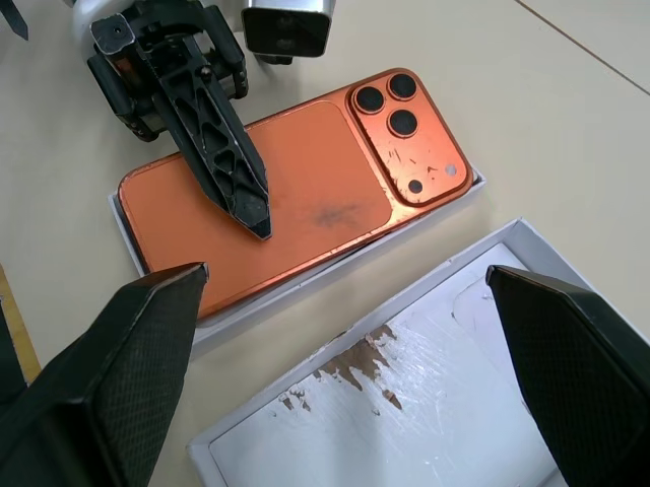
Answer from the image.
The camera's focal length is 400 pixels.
Identify the one closer to the camera: the white box at pixel (304, 289) or pixel (494, 212).
Closer: the white box at pixel (304, 289)
How far away does the orange phone at pixel (304, 193) sit from the point where this was shot, in cm?
About 18.6 cm from the camera.
depth of the lid at pixel (436, 405)
Answer in cm.
I'd estimate 17.0 cm.
Next: depth of pixel (427, 211) minus depth of pixel (590, 434). Answer in cm.
13.0 cm more distance.
So how far away from us is pixel (553, 357) in this picture, in cm?
Roughly 7.4 cm.
Which is farther from the spot the photo was taken from, pixel (189, 455) or pixel (40, 251)?
Pixel (40, 251) is deeper.
